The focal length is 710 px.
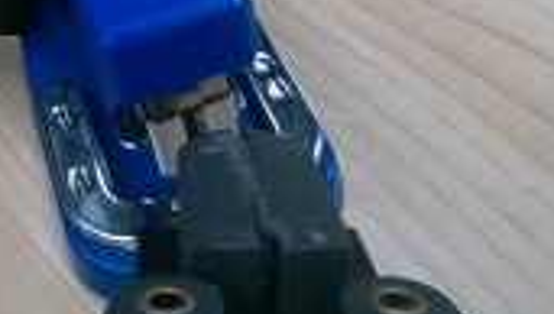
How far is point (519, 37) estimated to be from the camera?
0.177 m

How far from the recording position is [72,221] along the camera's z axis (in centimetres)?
12.9

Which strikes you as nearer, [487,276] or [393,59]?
[487,276]

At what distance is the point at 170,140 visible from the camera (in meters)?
0.110

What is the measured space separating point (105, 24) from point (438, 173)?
0.270 ft

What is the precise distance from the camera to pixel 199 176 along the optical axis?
8.8 cm

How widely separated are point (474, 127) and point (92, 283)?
0.290ft

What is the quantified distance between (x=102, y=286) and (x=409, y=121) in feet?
0.251

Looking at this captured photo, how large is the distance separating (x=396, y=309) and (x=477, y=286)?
72 mm

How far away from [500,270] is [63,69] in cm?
10.0

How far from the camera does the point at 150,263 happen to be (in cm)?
8.4

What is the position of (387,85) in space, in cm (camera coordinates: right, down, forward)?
(2.5, -1.7, 16.8)

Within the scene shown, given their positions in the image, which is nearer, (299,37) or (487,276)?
(487,276)

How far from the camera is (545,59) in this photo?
17.2 cm

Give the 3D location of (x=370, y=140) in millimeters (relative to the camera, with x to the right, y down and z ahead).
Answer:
(20, -4, 159)

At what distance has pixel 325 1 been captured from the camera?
0.187 metres

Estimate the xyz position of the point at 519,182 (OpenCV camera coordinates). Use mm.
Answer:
(49, 5, 152)

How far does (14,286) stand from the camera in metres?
0.139

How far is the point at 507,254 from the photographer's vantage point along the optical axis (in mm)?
142

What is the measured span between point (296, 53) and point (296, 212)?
0.330ft
